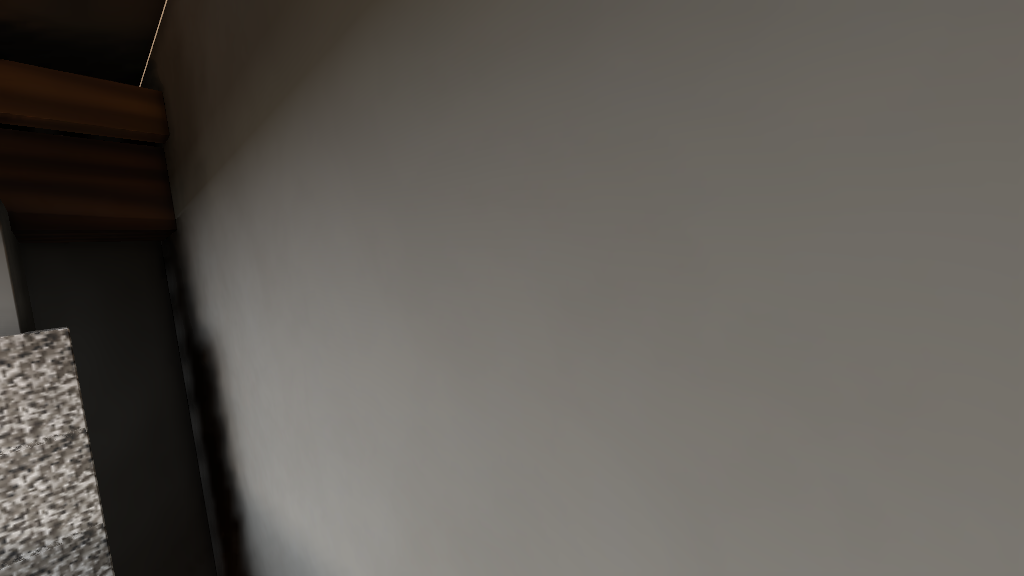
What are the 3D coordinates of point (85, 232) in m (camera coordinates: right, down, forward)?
(-0.754, -0.098, 0.679)

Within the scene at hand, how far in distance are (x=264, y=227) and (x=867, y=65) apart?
514 mm

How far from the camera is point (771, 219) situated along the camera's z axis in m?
0.132

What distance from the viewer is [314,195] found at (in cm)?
35.4

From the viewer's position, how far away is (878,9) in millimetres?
110

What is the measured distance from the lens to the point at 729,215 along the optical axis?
0.460 ft

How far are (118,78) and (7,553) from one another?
0.844m

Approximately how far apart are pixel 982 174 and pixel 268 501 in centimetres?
75.9

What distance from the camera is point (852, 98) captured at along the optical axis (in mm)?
116

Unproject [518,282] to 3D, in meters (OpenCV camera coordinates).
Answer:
(0.004, -0.003, 0.209)

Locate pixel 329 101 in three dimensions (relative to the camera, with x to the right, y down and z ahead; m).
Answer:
(-0.150, -0.153, 0.316)

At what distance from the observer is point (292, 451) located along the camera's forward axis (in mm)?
475

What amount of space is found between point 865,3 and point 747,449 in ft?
0.487

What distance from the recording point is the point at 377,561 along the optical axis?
36.0 centimetres

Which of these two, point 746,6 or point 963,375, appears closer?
point 963,375

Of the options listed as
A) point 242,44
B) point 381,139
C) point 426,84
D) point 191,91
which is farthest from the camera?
point 191,91

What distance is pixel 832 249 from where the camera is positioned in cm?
12.3

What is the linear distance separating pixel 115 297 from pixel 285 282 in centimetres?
72.0

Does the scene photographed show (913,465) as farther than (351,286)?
No

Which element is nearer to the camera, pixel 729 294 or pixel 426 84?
pixel 729 294

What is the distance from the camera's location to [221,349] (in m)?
0.642

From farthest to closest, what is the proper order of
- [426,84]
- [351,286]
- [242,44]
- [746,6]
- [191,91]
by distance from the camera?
[191,91], [242,44], [351,286], [426,84], [746,6]

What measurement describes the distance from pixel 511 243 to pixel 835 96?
0.139 metres
